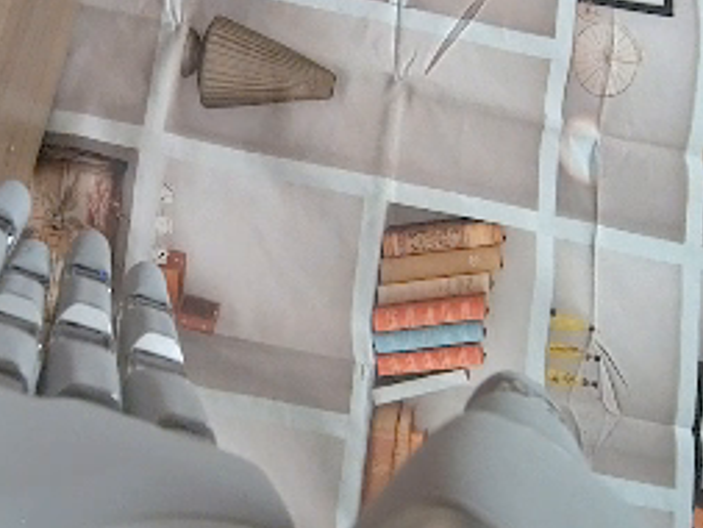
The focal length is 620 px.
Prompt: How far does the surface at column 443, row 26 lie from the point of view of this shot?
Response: 603 mm.

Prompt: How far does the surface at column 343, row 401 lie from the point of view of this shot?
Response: 538 mm.

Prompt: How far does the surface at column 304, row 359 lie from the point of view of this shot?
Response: 530 mm.

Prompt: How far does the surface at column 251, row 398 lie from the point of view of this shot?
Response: 510 mm.

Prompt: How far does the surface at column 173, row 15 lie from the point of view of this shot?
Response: 515 mm.

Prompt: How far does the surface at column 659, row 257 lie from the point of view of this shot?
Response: 656 mm.

